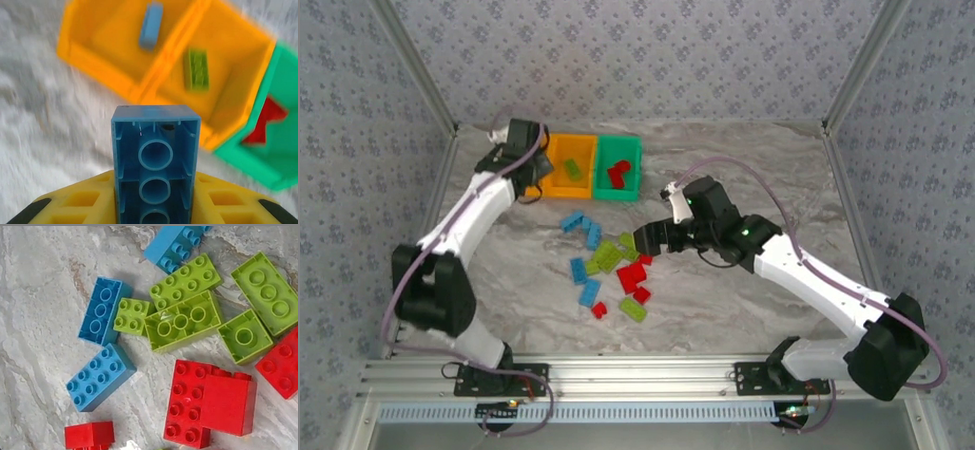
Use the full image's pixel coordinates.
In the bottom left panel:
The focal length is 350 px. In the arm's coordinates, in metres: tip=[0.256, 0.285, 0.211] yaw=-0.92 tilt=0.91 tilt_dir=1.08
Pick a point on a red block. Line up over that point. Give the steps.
Red block: pixel (210, 404)
Where the gripper would land: (275, 429)
Gap right in the picture ≈ -0.037 m
Gap up in the picture ≈ 0.018 m
Picture right, in the arm's axes = (cos(yaw), sin(yaw)) = (cos(-0.92), sin(-0.92)) = (0.606, -0.796)
Picture up, in the arm's axes = (-sin(yaw), cos(yaw)) = (0.796, 0.606)
Move = gap right * picture right + gap up * picture up = -0.037 * (0.606, -0.796) + 0.018 * (0.796, 0.606) = (-0.008, 0.040) m
New position = tip + move = (0.256, 0.285) + (-0.008, 0.040) = (0.248, 0.325) m
Distance to move = sqrt((-0.008)^2 + 0.040^2) = 0.041 m
Lined up already (within 0.02 m)? 0.041 >= 0.02, so no
